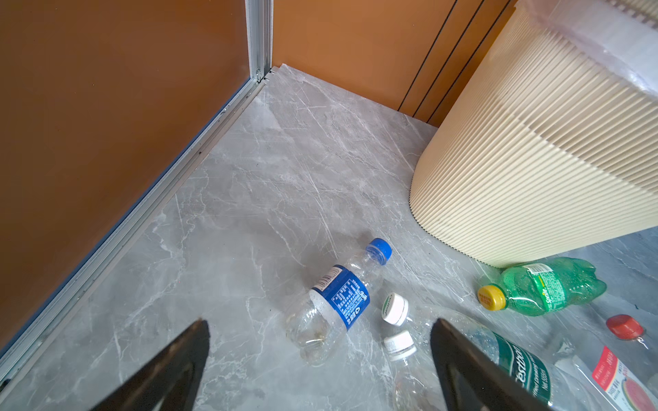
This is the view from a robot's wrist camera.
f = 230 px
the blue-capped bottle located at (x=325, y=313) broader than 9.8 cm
No.
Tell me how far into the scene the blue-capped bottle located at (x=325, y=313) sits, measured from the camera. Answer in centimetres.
24.6
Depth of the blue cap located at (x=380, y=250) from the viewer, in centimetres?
29.5
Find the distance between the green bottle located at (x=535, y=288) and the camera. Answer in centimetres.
30.5
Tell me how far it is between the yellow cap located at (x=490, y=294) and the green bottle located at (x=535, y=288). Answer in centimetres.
5.7
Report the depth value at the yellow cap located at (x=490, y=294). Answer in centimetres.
31.2
